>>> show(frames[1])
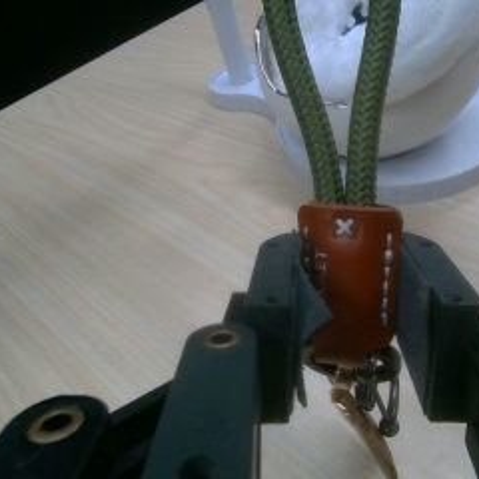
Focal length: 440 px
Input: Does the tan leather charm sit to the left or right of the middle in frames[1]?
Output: right
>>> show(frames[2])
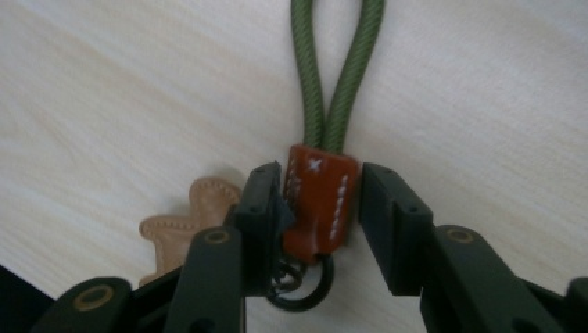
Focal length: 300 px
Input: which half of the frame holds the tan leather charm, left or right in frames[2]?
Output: left
